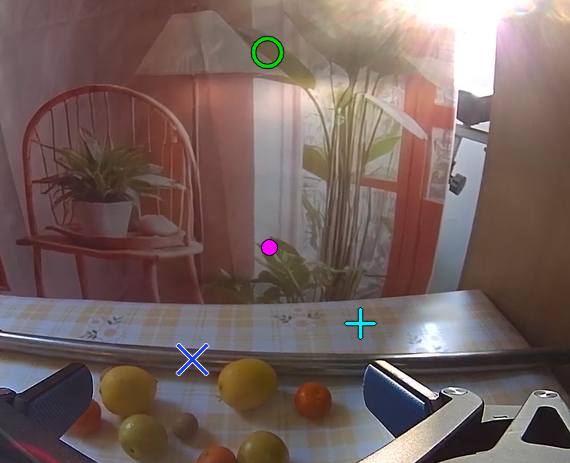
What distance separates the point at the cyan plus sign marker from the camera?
583 mm.
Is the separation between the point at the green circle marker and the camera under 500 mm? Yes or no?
No.
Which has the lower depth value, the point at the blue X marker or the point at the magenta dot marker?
The point at the blue X marker.
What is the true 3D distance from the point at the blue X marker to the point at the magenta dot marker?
435 mm.
